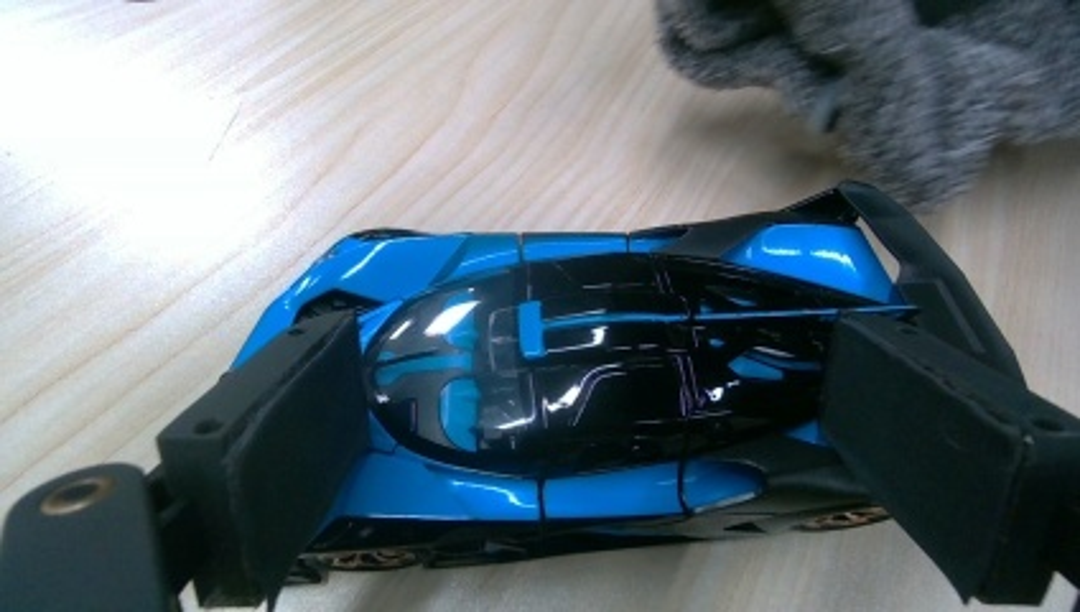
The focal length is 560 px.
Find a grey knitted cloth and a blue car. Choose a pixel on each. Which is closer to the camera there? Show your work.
Grey knitted cloth: pixel (936, 80), depth ~ 13.3 cm
Blue car: pixel (589, 373), depth ~ 9.7 cm
Compare the depths: 9.7 < 13.3
Answer: blue car
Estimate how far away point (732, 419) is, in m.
0.10
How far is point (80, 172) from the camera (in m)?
0.16
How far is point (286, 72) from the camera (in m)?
0.20
